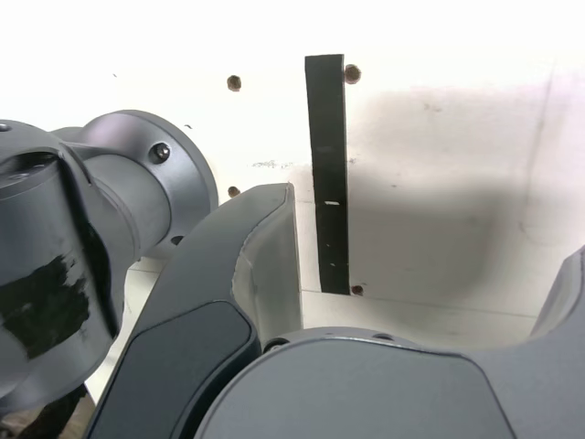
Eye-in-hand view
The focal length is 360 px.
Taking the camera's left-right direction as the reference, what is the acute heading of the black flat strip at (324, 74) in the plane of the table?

~85 deg

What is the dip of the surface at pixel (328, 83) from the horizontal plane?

~0 deg

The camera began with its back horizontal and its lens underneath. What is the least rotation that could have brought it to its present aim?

~32 deg

